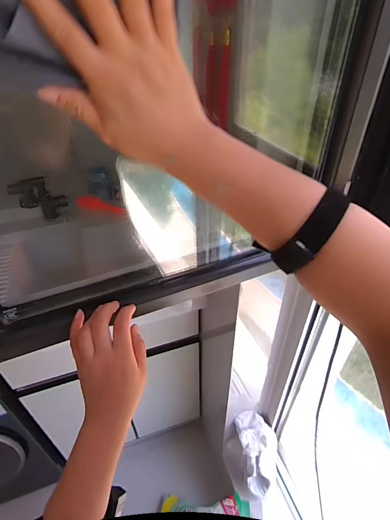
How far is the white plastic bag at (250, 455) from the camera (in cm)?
105.1
